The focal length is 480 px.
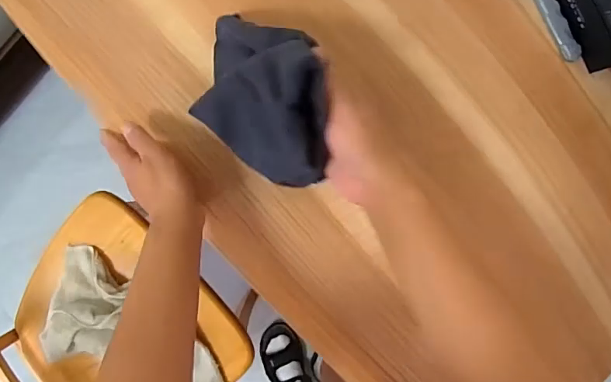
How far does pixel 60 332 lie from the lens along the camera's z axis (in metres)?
0.76

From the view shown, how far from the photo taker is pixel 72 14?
1.608 feet

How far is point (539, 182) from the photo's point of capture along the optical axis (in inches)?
20.30

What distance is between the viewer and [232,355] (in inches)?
32.31

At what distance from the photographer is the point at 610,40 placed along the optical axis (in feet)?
1.50

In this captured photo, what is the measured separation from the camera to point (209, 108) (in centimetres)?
41.1

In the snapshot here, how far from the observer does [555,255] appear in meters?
0.51

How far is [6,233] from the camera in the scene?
50.44 inches

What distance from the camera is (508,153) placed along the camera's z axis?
0.51 m

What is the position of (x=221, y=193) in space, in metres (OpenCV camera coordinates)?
(-0.090, 0.002, 0.509)
